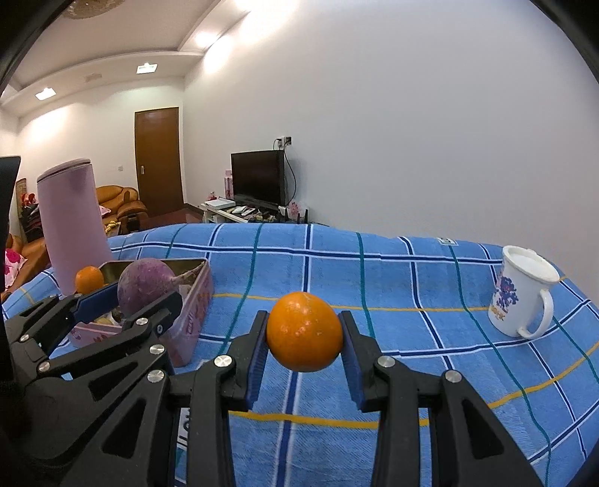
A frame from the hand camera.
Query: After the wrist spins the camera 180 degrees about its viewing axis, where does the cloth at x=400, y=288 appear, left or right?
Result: left
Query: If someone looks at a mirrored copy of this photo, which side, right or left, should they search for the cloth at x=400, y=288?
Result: left
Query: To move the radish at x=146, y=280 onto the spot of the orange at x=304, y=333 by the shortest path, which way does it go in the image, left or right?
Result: right
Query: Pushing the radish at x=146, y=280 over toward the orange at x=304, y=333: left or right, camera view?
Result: right
